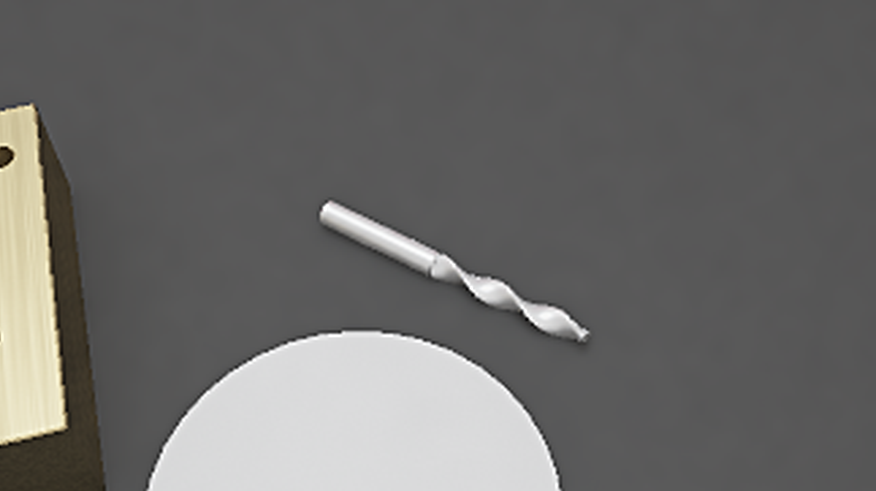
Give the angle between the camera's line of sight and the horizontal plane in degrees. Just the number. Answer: 53
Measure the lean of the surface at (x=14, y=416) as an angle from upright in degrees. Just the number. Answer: 90
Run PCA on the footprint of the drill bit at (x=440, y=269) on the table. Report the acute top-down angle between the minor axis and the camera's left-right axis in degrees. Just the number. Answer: 58
